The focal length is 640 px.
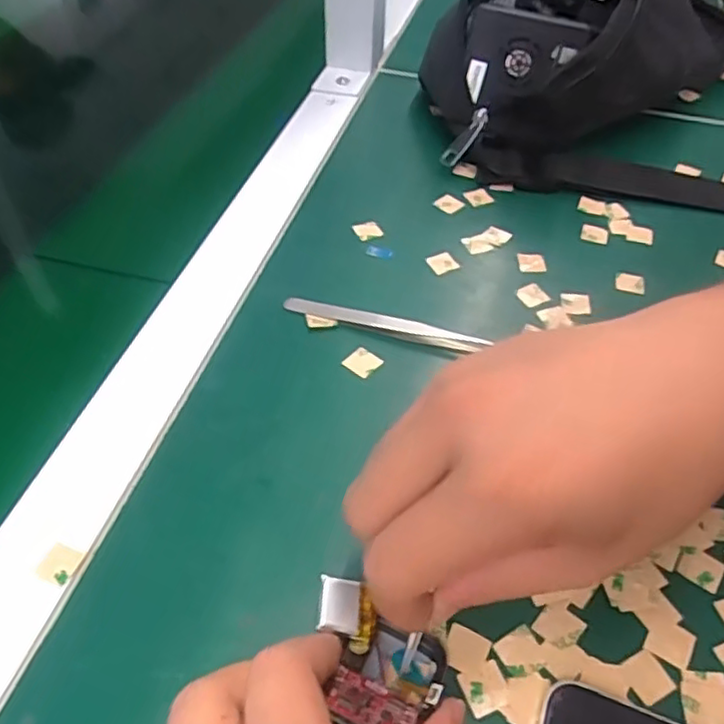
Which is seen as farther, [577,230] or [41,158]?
[41,158]

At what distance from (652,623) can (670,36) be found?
16.96 inches

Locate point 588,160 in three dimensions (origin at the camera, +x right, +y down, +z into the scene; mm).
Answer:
(156, -139, 442)

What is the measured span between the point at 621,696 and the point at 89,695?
7.25 inches

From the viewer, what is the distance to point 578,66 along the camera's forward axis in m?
0.390

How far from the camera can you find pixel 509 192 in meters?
0.427

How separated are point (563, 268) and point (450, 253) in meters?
0.067

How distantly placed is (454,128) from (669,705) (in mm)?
363

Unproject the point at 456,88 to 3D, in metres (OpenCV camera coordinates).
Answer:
(0.065, -0.187, 0.438)

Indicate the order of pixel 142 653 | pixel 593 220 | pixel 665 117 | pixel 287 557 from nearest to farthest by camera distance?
pixel 142 653
pixel 287 557
pixel 593 220
pixel 665 117

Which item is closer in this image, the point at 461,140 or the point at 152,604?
the point at 152,604

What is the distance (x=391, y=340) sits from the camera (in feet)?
1.086

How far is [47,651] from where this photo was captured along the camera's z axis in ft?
0.744

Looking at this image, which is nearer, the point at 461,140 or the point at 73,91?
the point at 461,140

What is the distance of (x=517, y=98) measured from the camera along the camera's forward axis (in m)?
0.416

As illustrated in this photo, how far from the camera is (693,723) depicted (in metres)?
0.221

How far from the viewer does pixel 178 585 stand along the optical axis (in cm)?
24.6

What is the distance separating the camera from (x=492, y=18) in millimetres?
411

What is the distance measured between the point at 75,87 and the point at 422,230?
1247mm

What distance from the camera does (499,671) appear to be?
0.750 ft

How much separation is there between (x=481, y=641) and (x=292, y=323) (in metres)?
0.181

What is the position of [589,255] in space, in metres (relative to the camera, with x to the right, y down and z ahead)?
(0.139, -0.065, 0.391)

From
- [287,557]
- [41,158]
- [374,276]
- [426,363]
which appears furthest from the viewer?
[41,158]
